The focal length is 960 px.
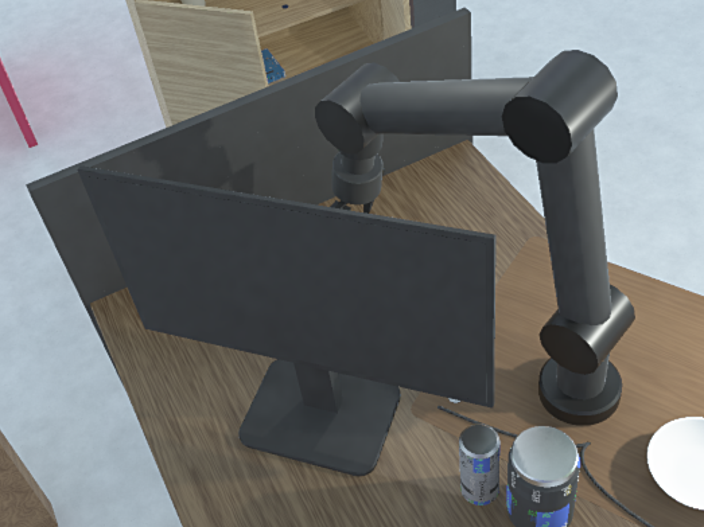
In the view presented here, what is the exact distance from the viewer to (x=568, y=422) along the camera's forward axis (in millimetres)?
1420

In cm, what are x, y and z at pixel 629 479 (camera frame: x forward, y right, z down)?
(135.8, 38.4, 30.0)

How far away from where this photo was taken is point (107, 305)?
1675mm

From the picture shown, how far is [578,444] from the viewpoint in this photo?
139.6 centimetres

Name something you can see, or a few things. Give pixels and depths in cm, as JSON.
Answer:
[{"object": "jar", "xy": [541, 481], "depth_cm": 120.3}, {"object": "monitor", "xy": [308, 305], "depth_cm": 126.1}, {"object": "can", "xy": [479, 464], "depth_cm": 126.5}]

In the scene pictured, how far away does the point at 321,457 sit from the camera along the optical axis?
1.417m

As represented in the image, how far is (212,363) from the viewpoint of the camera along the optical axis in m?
1.566

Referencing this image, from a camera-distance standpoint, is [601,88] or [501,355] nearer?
[601,88]

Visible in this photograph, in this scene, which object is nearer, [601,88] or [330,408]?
[601,88]

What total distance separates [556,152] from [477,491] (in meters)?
0.497

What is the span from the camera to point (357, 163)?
141.6 centimetres

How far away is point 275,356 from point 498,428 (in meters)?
0.347

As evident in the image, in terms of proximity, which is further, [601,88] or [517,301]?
[517,301]

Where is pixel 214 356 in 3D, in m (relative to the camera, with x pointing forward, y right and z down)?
(1.574, -0.227, 0.154)

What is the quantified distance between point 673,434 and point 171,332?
28.99 inches

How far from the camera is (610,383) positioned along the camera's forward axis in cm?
142.4

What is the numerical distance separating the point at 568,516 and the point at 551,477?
0.386 feet

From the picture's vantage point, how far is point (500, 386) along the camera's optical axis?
148.1 cm
